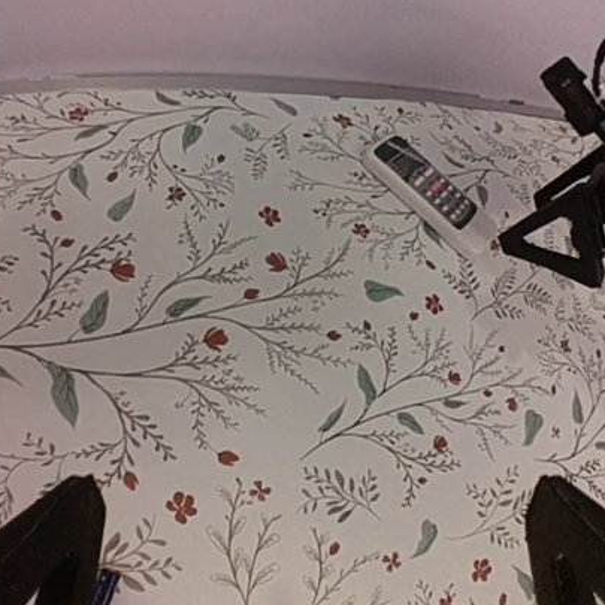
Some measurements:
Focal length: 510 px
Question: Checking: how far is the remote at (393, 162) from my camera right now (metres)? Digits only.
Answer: 0.433

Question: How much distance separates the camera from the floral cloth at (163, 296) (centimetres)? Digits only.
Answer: 31.1

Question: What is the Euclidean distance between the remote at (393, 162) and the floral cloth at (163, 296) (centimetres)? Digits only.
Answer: 23.0

